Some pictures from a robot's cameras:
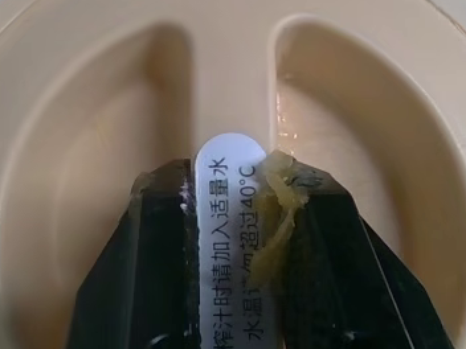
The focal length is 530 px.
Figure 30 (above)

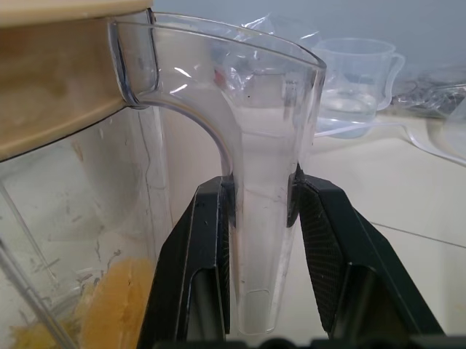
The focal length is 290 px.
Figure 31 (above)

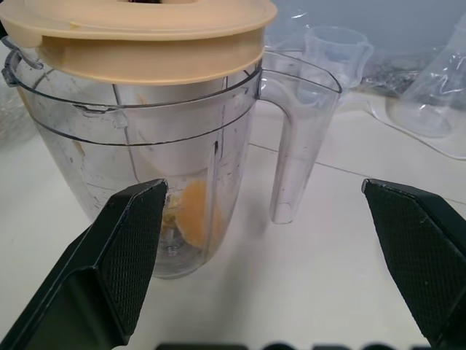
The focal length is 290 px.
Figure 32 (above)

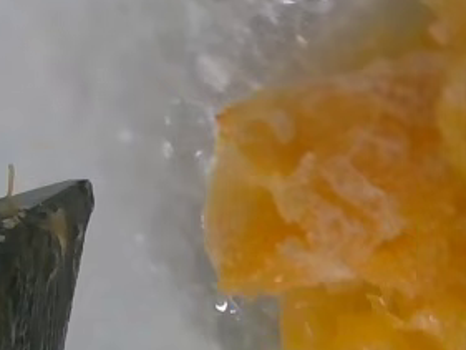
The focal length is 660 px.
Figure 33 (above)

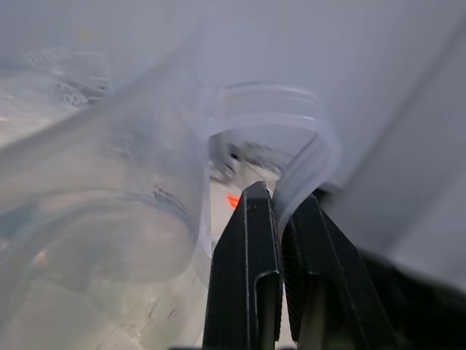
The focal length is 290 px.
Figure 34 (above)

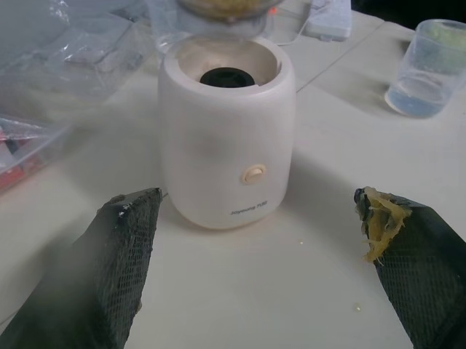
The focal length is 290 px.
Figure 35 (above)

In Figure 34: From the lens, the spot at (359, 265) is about 62 mm away.
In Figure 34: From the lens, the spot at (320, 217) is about 70 mm away.
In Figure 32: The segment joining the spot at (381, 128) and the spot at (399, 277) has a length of 440 mm.
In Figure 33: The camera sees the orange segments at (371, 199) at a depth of 92 mm.
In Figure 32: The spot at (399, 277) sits 80 mm from the camera.
